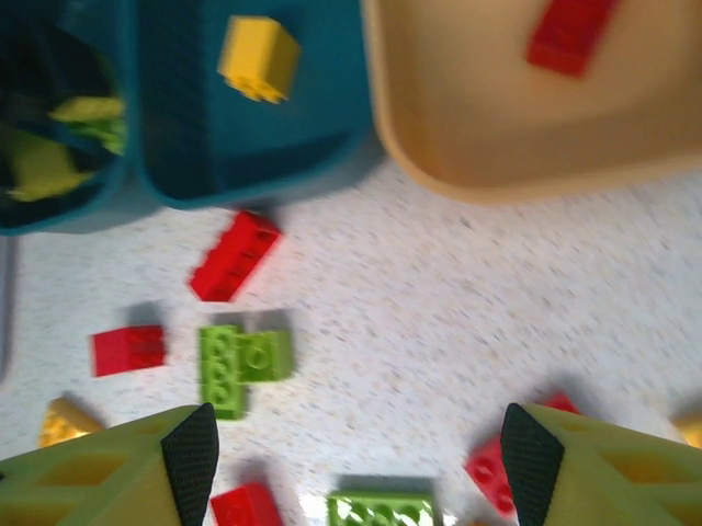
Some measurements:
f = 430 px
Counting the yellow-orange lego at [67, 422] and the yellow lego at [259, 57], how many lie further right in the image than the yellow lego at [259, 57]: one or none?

none

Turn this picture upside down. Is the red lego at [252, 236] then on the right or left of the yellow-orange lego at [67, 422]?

left

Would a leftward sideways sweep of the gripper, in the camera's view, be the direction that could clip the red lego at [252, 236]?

yes

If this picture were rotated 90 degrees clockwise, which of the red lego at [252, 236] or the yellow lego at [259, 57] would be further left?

the red lego

